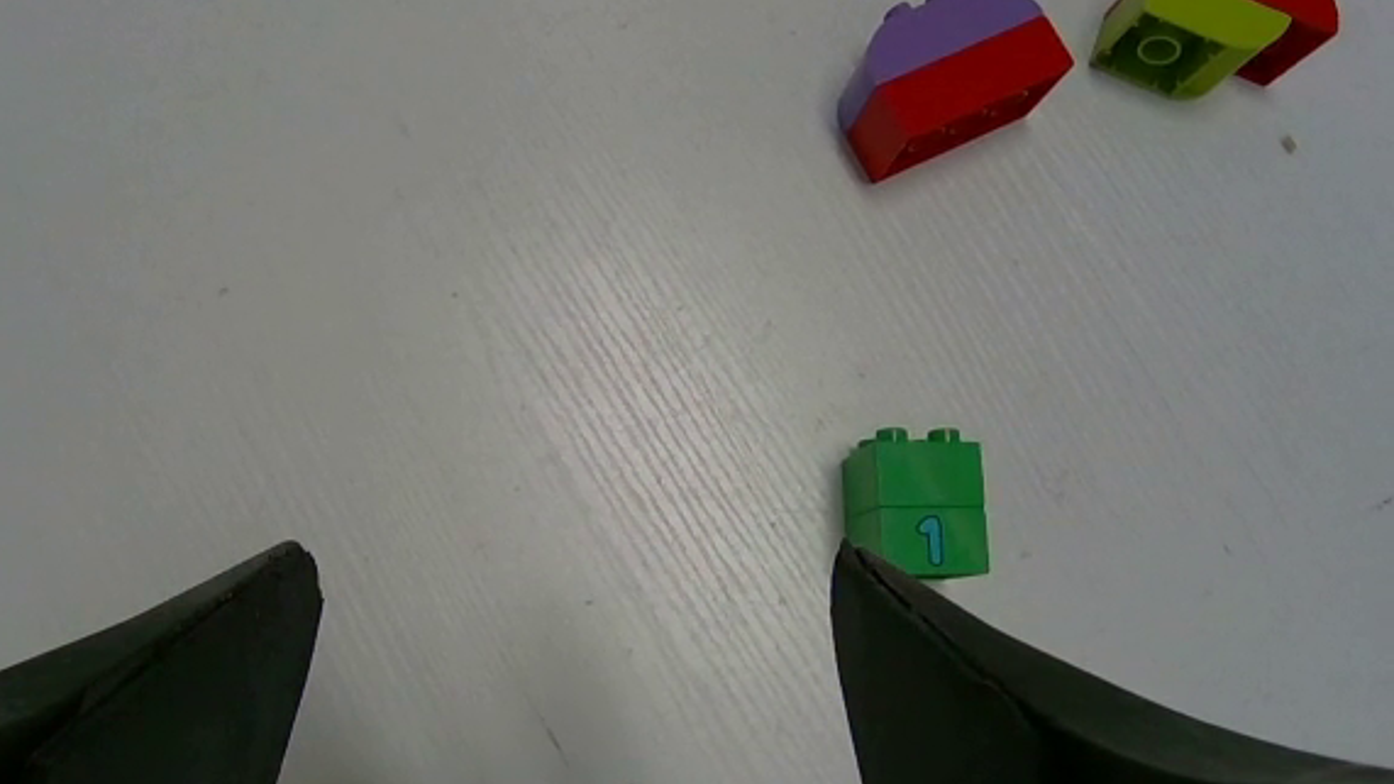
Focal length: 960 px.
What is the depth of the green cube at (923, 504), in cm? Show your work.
True size ≈ 4.1 cm
Endpoints: (843, 504), (985, 504)
Size in the image = 985 - 843 = 142 px
Distance from the camera = focal length * true size / size in the image = 960 * 4.1 / 142 = 27.7 cm
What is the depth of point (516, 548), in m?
0.292
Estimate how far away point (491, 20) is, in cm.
32.1
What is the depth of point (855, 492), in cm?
29.1
